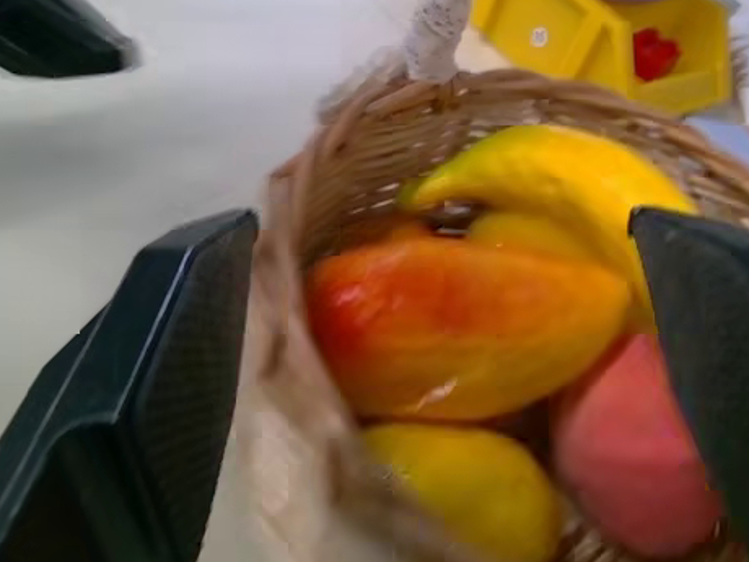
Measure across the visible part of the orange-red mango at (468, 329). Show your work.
Real size ≈ 5.5 cm
Endpoints: (464, 423), (473, 239)
Apparent size = √((473 - 464)² + (423 - 239)²) = 184 px
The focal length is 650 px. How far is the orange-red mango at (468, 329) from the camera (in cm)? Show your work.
Distance from the camera = focal length × real size / apparent size = 650 × 5.5 / 184 = 19.4 cm
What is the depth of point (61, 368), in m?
0.063
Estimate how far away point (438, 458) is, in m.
0.180
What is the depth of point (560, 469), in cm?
20.9
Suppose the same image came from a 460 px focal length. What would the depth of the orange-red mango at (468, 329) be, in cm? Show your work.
Distance from the camera = focal length × real size / apparent size = 460 × 5.5 / 184 = 13.8 cm
